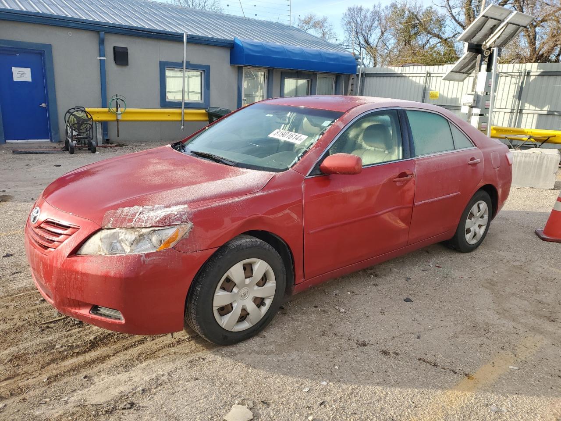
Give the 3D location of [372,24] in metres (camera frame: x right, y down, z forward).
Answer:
(9.21, -18.56, 44.19)

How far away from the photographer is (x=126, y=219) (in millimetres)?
2508

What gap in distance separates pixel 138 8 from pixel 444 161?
13570 millimetres

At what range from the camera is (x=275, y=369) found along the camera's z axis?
2.73m

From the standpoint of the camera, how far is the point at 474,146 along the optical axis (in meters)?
4.64

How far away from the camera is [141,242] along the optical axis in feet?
8.04

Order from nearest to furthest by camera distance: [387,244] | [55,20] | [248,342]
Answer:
[248,342] → [387,244] → [55,20]

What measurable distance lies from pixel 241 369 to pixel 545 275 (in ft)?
11.0

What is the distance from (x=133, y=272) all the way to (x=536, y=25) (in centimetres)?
2617

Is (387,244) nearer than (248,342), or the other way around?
(248,342)

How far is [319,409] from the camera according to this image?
241 centimetres

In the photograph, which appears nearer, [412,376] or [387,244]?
[412,376]

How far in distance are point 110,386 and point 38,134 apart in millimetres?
11244

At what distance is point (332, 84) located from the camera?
700 inches

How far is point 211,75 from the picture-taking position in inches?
566

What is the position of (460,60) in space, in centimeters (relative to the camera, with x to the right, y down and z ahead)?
(485, -404, 1191)

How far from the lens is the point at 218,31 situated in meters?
14.8

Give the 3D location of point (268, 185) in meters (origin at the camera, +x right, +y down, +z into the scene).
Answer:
(-0.08, -0.17, 2.97)

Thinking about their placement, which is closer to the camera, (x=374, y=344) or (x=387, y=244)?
(x=374, y=344)

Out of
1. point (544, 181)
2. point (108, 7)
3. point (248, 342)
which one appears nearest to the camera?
point (248, 342)

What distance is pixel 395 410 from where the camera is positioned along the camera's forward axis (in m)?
2.44

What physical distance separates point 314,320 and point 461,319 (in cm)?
118

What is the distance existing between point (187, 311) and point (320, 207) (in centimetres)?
117
